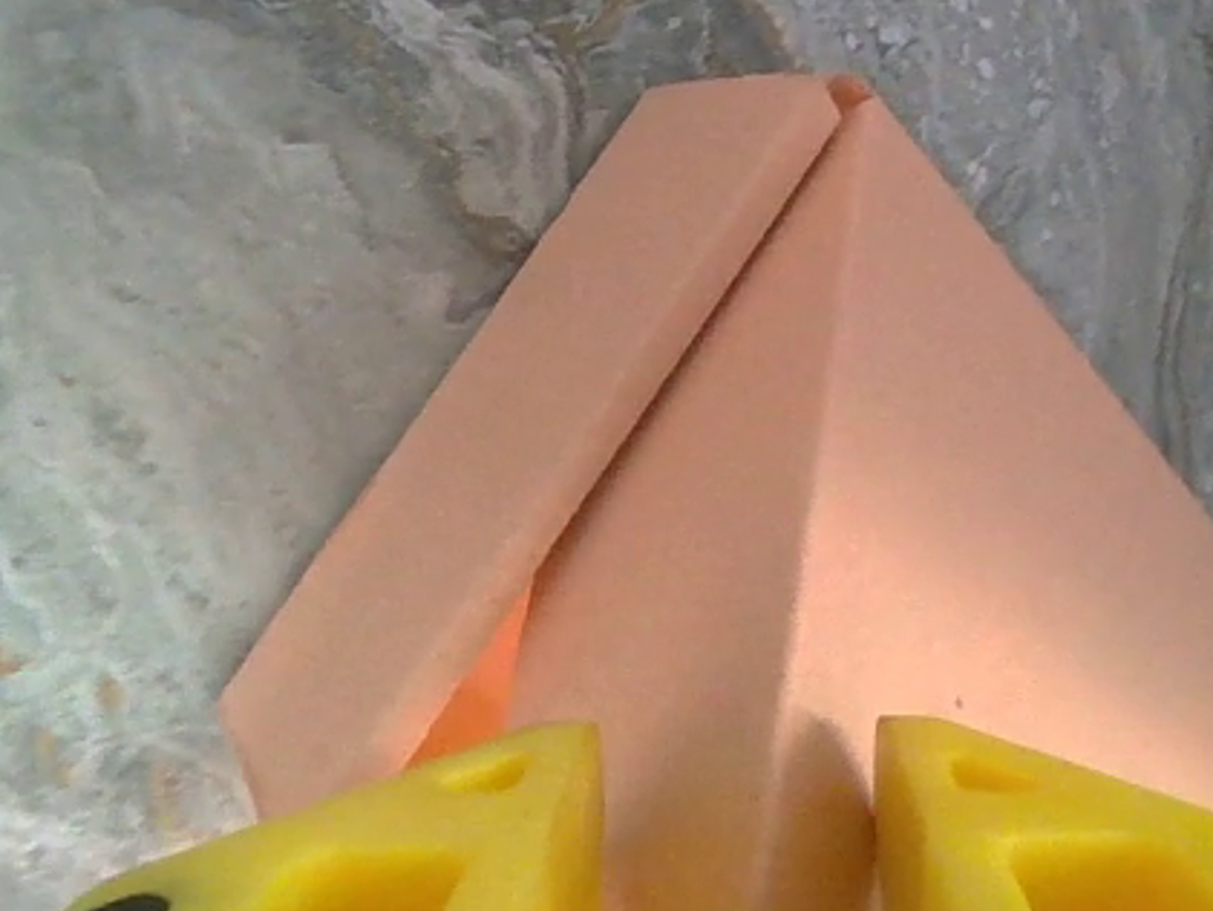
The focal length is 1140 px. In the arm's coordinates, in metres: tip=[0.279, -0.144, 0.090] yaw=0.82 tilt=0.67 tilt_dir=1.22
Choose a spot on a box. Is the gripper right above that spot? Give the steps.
Box: pixel (934, 445)
Where the gripper would land: (733, 782)
Error right in the image: about 0.042 m
Error up in the image: about 0.018 m
Image right, in the arm's axes = (cos(yaw), sin(yaw)) = (cos(0.82), sin(0.82)) = (0.682, 0.731)
Image up, in the arm's axes = (-sin(yaw), cos(yaw)) = (-0.731, 0.682)
Move = error right * image right + error up * image up = 0.042 * (0.682, 0.731) + 0.018 * (-0.731, 0.682) = (0.015, 0.043) m
Goal = tip + move = (0.279, -0.144) + (0.015, 0.043) = (0.294, -0.101) m
Distance to move = sqrt(0.015^2 + 0.043^2) = 0.046 m
Lined up (within 0.02 m)? 0.046 >= 0.02, so no
